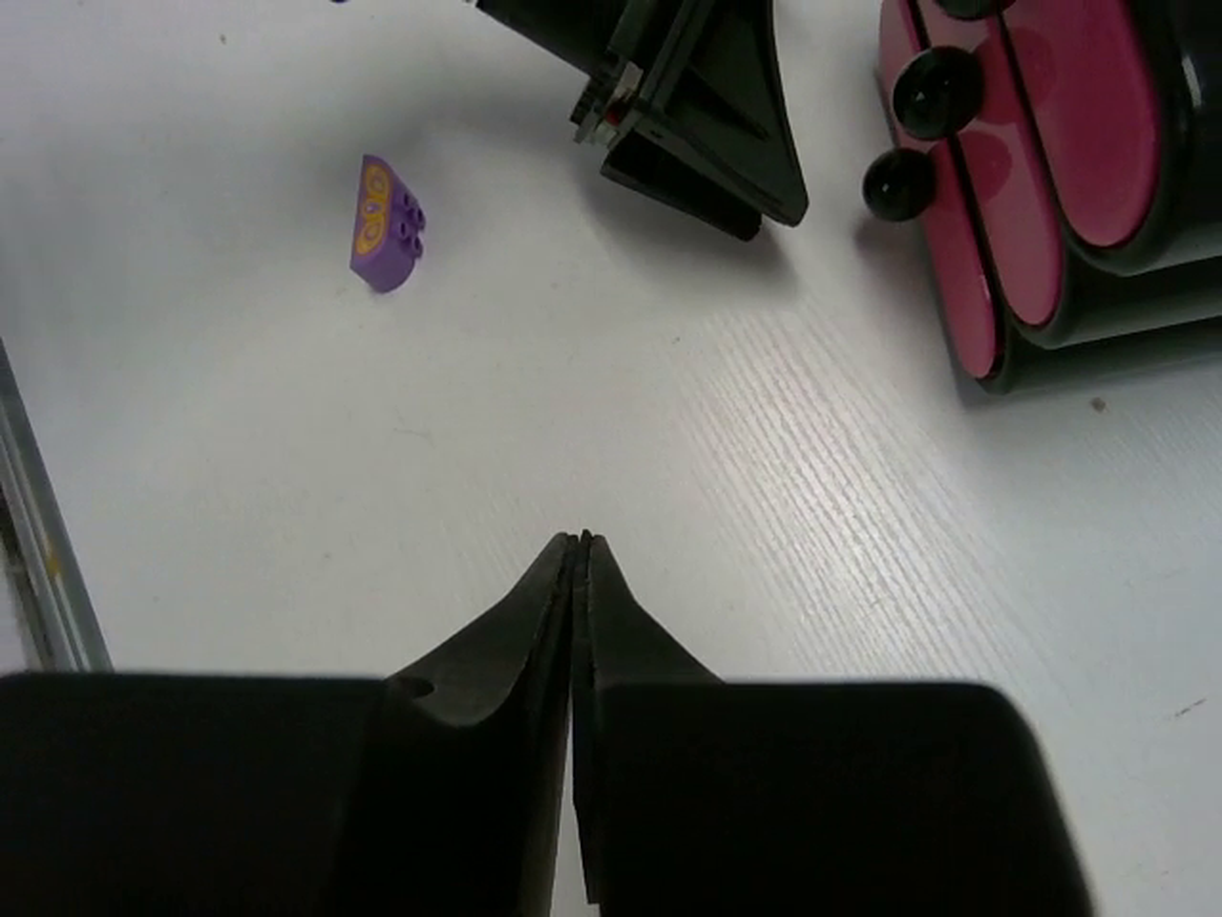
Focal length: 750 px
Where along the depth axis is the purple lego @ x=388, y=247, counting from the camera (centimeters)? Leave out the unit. 37.6
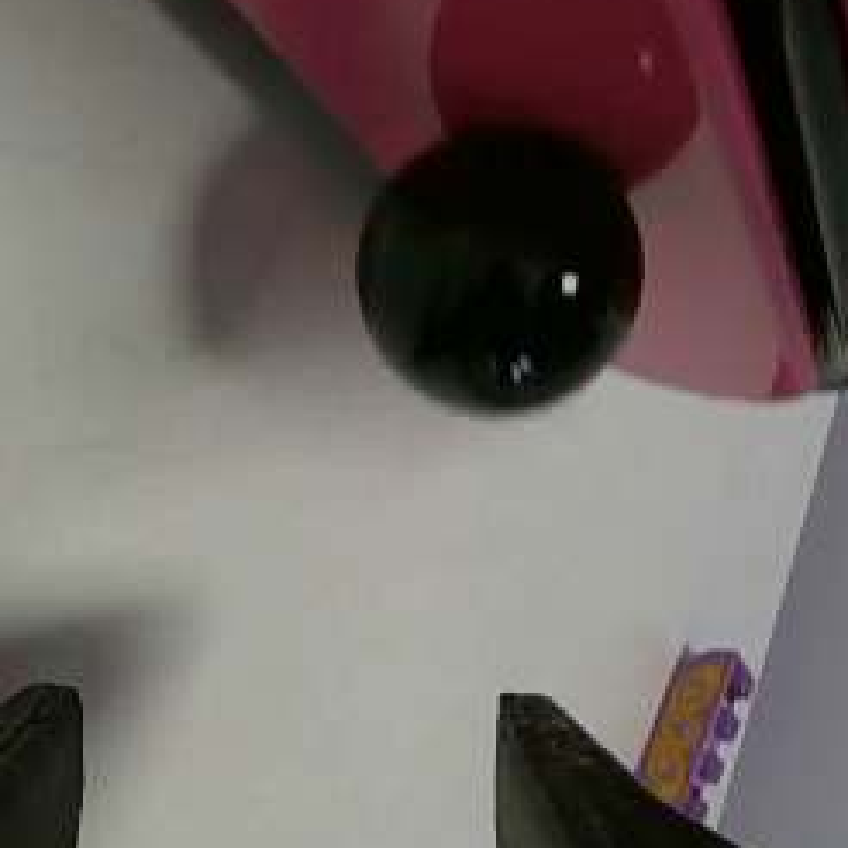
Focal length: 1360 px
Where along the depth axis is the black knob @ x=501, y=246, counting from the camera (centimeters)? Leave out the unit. 13.4
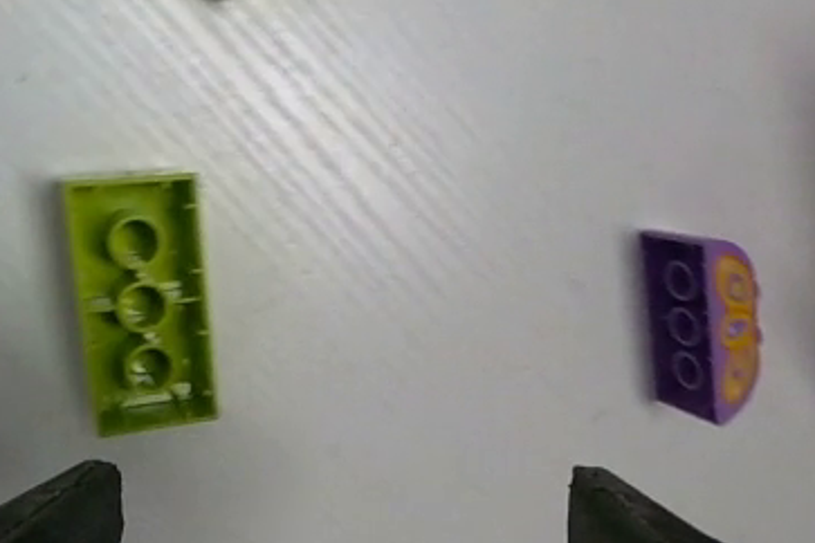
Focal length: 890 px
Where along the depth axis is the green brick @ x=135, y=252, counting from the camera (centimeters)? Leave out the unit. 21.7
